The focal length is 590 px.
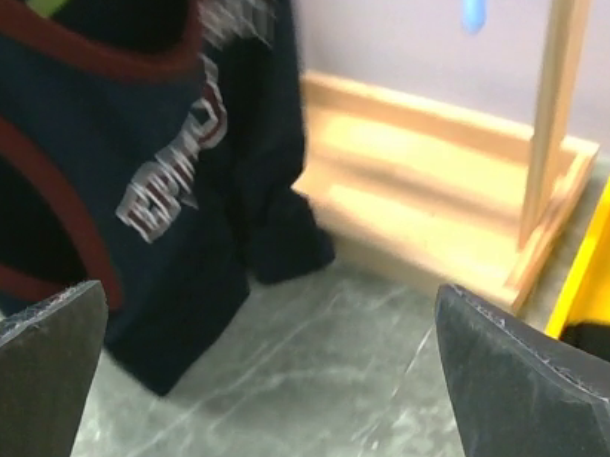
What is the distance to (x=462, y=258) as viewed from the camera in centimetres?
64.8

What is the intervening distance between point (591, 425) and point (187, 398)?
575mm

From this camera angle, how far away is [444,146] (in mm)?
765

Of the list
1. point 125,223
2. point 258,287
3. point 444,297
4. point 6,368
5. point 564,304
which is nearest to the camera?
point 6,368

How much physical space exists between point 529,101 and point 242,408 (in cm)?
50.1

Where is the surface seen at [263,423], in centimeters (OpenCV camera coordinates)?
(-4.1, 19.2, 57.2)

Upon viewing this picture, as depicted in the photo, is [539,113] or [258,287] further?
[258,287]

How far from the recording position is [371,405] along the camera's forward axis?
0.56m

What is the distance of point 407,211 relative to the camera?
70.6 cm

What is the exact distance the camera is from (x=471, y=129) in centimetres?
73.3

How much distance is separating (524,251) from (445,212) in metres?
0.13

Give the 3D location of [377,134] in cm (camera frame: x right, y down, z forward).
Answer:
(9.9, -12.9, 80.4)

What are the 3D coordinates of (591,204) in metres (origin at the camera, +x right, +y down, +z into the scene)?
(0.325, -0.028, 0.669)

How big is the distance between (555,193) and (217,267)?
0.36 metres

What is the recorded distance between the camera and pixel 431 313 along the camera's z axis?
617 millimetres

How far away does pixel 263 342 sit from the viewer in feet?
2.07

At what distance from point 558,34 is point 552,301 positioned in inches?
11.08

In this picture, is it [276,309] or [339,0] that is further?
[339,0]

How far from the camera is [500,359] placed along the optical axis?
106mm

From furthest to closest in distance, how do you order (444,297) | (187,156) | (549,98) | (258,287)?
(258,287) → (549,98) → (187,156) → (444,297)

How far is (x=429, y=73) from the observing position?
0.79 meters

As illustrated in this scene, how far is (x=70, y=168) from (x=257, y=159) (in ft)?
0.79
